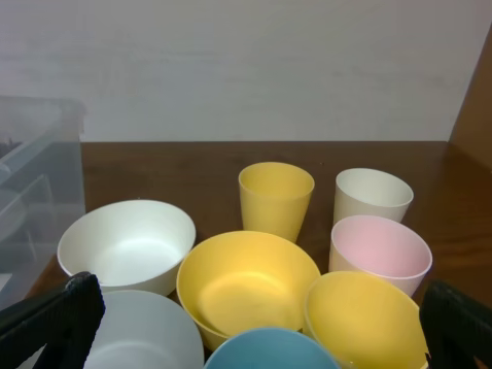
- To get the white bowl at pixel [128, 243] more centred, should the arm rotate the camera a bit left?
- Yes
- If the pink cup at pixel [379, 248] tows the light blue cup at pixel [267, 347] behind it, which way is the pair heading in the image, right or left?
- Right
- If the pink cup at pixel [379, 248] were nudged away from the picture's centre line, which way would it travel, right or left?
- Right
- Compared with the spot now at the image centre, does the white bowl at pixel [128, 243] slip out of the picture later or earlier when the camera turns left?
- Later
